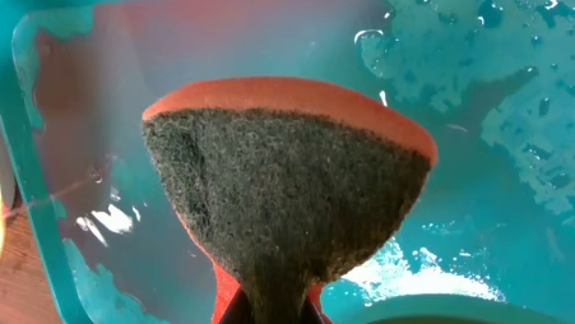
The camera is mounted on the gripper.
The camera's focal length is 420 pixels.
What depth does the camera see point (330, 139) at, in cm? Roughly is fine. 8cm
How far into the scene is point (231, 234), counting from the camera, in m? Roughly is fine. 0.08m
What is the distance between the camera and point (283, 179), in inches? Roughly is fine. 3in
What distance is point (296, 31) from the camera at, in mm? 199mm
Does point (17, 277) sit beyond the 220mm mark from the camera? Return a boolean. True
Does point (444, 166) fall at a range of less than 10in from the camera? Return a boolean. True
